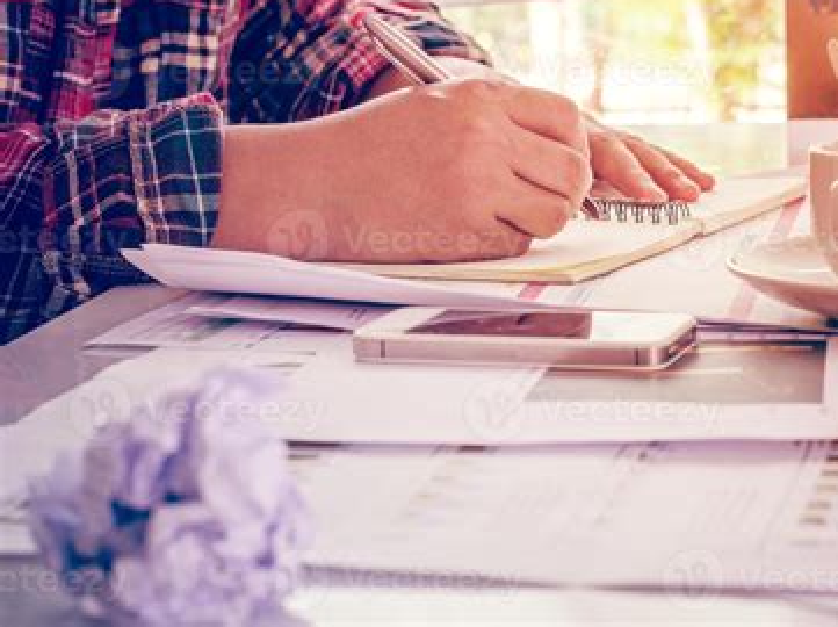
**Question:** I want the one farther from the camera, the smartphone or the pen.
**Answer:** Probably the pen.

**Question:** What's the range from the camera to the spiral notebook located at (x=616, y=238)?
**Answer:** Depth: 95.8 centimeters.

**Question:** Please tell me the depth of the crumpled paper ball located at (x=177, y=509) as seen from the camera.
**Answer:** The depth is 58.6 centimeters.

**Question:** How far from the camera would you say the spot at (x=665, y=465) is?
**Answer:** Approximately 67.6 centimeters.

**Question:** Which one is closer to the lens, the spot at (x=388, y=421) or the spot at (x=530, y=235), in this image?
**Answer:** I'd say the spot at (x=388, y=421).

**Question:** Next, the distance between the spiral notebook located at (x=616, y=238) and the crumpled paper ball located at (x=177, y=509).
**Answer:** Approximately 39.9 centimeters.

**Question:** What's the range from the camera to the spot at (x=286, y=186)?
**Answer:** 93.9 centimeters from the camera.

